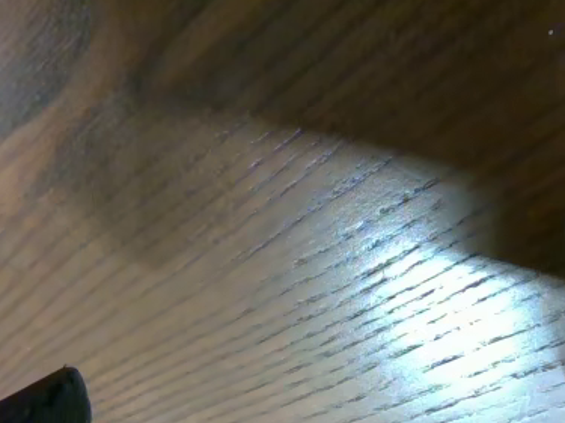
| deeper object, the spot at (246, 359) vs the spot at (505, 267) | The spot at (246, 359). |
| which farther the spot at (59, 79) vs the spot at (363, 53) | The spot at (59, 79). |
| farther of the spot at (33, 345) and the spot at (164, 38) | The spot at (33, 345). |
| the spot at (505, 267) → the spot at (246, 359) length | 65 mm. |
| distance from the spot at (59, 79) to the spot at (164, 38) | 27 mm. |
